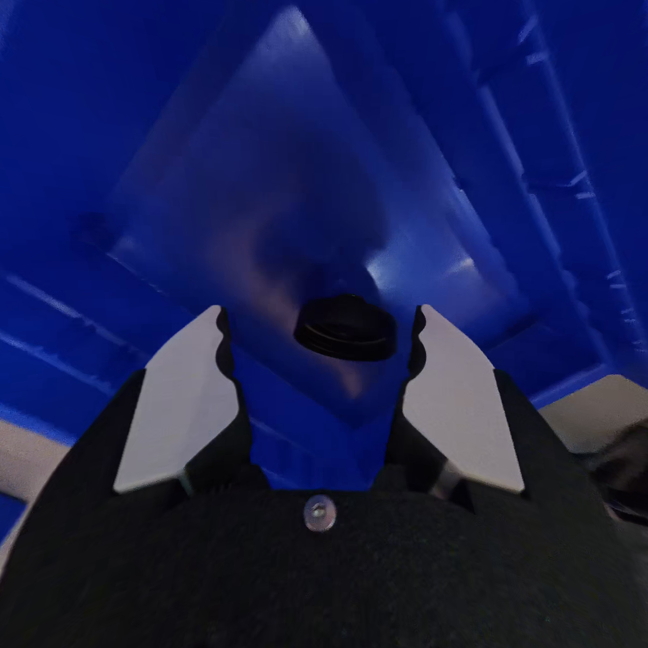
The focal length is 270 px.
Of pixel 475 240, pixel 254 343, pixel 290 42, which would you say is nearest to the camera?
pixel 290 42

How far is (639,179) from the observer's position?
7.7 cm

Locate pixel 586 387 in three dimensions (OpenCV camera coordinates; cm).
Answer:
(24.2, 5.9, 25.1)

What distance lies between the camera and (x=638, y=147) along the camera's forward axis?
7.2cm

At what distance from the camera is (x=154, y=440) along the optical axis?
65mm

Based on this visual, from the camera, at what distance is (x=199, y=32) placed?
0.378 feet

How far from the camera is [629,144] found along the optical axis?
73 millimetres

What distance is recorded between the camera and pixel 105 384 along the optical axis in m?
0.128

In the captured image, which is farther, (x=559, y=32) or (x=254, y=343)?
(x=254, y=343)

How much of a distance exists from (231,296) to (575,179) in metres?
0.180

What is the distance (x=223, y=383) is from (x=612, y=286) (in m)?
0.159

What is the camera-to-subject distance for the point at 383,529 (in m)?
0.047

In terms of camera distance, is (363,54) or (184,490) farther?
(363,54)

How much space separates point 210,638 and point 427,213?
0.186 meters

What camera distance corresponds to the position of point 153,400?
75mm

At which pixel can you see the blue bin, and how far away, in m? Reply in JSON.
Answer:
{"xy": [174, 140], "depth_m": 0.140}

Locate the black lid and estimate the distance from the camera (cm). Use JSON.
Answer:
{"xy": [345, 333], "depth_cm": 16.9}

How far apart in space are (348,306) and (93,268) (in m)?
0.149

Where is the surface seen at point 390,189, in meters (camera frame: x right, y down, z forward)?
(0.038, -0.078, 0.158)
